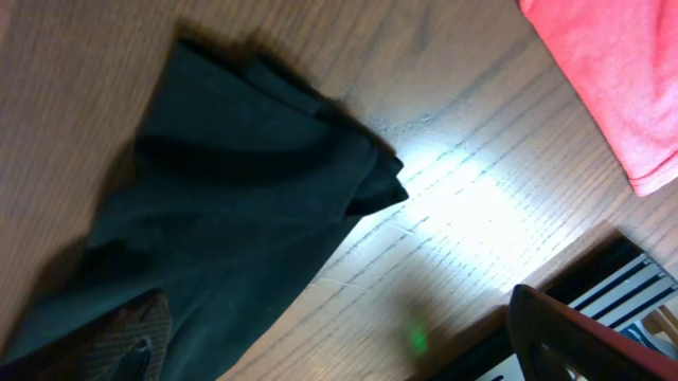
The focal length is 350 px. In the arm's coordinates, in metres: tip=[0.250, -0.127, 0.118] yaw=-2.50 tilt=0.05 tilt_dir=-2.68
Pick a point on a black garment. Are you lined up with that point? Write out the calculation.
Black garment: at (265, 174)
Spot straight below the gripper: (326, 164)
Gap right in the image ≈ -0.037 m
Gap up in the image ≈ -0.008 m
Image right, in the arm's axes = (cos(yaw), sin(yaw)) = (cos(-2.50), sin(-2.50)) = (-0.801, -0.598)
Image up, in the arm's axes = (-sin(yaw), cos(yaw)) = (0.598, -0.801)
Move = gap right × image right + gap up × image up = -0.037 × (-0.801, -0.598) + (-0.008) × (0.598, -0.801) = (0.025, 0.029) m
New position = tip + move = (0.250, -0.127) + (0.025, 0.029) = (0.275, -0.098) m
Length of the move = √(0.025² + 0.029²) = 0.038 m
Lined up (within 0.02 m)? 0.038 ≥ 0.02, so no
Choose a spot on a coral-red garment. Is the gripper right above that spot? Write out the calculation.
Coral-red garment: at (610, 37)
Spot straight below the gripper: (326, 164)
Gap right in the image ≈ 0.154 m
Gap up in the image ≈ 0.069 m
Image right, in the arm's axes = (cos(yaw), sin(yaw)) = (cos(-2.50), sin(-2.50)) = (-0.801, -0.598)
Image up, in the arm's axes = (-sin(yaw), cos(yaw)) = (0.598, -0.801)
Move = gap right × image right + gap up × image up = 0.154 × (-0.801, -0.598) + 0.069 × (0.598, -0.801) = (-0.082, -0.147) m
New position = tip + move = (0.250, -0.127) + (-0.082, -0.147) = (0.168, -0.274) m
Length of the move = √((-0.082)² + (-0.147)²) = 0.168 m
Lined up (within 0.02 m)? 0.168 ≥ 0.02, so no
